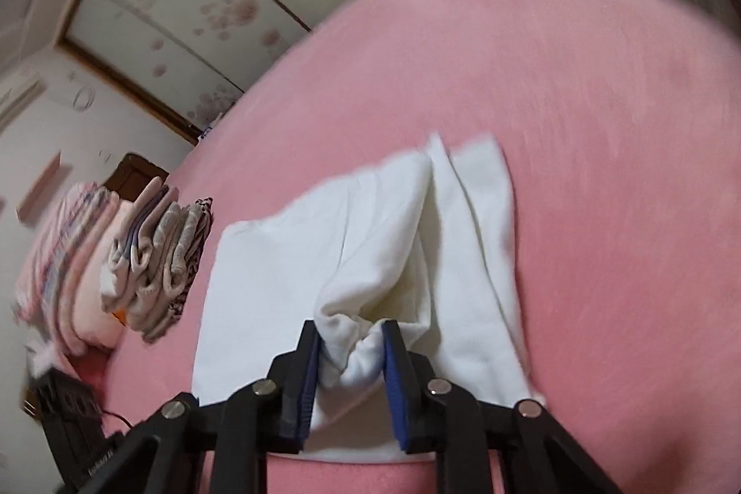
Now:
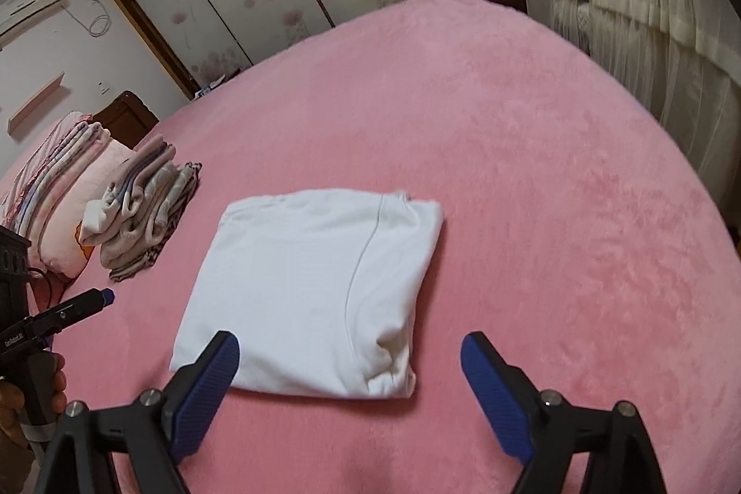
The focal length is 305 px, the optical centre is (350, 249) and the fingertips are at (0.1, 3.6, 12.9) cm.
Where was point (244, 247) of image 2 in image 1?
[258, 265]
